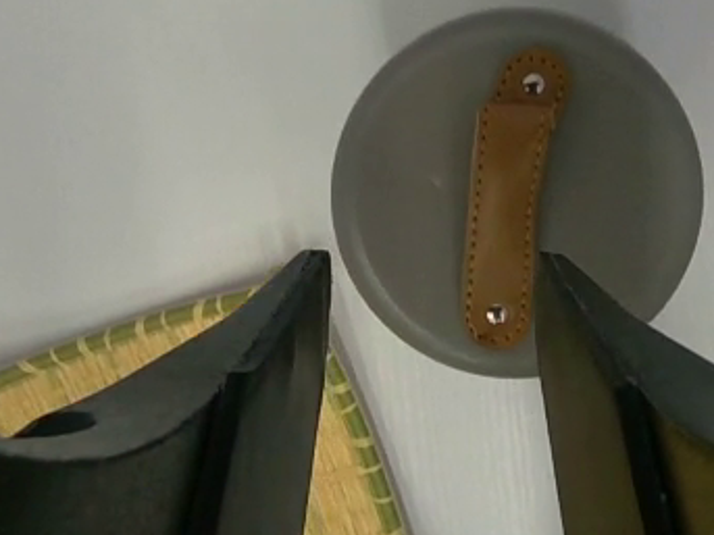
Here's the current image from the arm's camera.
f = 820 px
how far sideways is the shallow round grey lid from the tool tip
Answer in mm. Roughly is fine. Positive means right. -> 50
